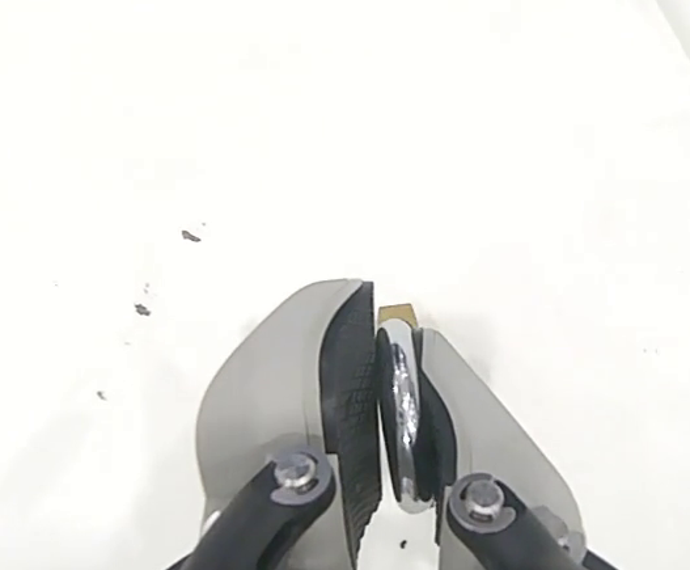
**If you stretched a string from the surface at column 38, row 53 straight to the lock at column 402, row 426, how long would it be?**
~14 cm

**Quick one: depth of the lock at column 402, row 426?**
~12 cm

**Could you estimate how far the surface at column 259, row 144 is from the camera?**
~18 cm

